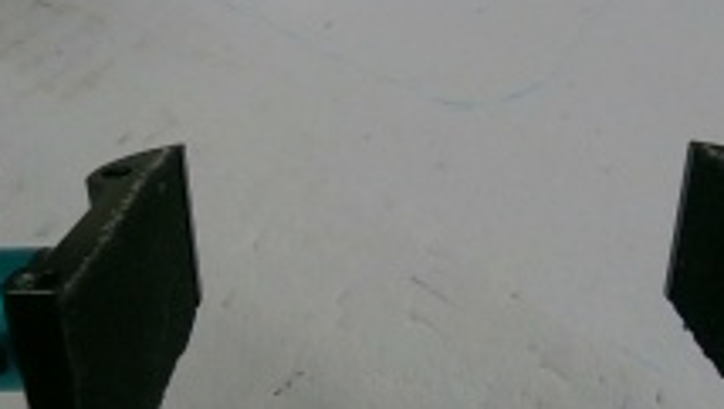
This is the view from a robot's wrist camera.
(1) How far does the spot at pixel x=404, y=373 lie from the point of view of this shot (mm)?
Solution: About 170 millimeters.
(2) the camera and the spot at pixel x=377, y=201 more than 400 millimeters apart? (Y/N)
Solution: N.
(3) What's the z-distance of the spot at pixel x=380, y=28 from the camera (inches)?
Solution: Roughly 10.2 inches from the viewpoint.
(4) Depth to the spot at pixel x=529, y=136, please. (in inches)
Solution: 8.9 inches or so.
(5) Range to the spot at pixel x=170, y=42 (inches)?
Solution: It's about 9.9 inches away.
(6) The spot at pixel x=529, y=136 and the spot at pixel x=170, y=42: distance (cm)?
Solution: Looks like 12.3 centimeters.
